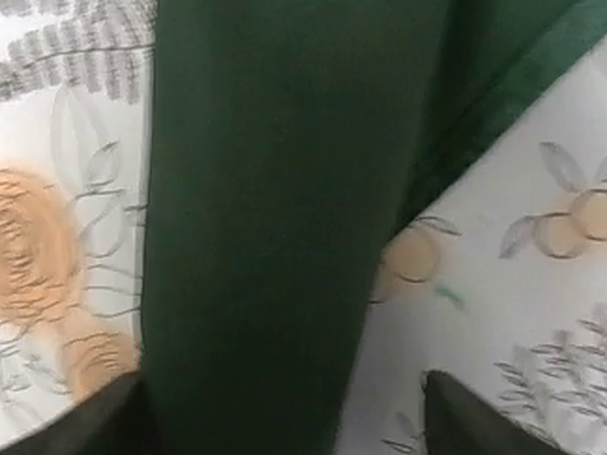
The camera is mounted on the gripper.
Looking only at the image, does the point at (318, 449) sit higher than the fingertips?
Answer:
no
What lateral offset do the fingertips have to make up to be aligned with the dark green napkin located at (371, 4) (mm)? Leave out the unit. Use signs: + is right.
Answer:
14
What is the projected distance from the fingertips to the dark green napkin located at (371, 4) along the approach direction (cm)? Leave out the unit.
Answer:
2.9
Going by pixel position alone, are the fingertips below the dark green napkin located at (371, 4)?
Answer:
yes
